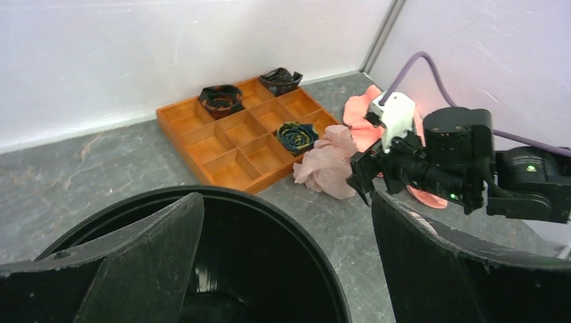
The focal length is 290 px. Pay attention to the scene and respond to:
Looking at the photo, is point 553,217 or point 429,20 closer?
point 553,217

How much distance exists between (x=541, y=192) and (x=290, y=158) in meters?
0.402

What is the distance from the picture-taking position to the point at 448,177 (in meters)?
0.355

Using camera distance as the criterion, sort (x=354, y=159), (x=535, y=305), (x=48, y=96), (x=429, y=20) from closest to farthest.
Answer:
(x=535, y=305) → (x=354, y=159) → (x=48, y=96) → (x=429, y=20)

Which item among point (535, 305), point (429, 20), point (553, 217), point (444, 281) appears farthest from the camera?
point (429, 20)

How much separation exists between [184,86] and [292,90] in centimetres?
25.9

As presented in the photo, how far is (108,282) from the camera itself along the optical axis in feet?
0.232

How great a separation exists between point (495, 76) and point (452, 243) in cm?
79.4

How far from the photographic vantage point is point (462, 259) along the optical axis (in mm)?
71

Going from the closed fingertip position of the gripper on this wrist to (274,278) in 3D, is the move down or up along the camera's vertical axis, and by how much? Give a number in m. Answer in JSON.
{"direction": "down", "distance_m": 0.102}

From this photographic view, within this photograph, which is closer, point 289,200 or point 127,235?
point 127,235

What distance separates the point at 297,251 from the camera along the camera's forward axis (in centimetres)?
26.4

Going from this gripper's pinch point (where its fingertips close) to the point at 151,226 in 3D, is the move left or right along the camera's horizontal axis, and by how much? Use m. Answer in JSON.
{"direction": "left", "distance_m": 0.045}

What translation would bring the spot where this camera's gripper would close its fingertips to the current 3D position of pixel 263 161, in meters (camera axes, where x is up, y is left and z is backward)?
(0.020, 0.055, -0.481)

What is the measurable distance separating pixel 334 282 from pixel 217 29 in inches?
21.86

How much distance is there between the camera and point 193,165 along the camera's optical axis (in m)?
0.560

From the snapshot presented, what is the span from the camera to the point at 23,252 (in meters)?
0.431

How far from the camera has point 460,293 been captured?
7.2 cm

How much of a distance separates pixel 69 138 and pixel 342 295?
602 millimetres

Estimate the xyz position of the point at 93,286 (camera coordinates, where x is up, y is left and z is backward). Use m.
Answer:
(-0.028, 0.045, -0.065)

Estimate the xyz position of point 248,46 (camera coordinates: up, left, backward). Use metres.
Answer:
(0.269, 0.097, -0.674)

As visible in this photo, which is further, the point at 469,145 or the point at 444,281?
the point at 469,145

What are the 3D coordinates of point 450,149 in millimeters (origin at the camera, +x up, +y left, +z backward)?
(14, -180, -325)

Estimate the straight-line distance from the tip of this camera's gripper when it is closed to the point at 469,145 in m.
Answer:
0.263

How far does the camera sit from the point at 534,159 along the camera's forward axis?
318 mm

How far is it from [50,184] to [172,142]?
0.218 m

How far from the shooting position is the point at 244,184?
0.584 metres
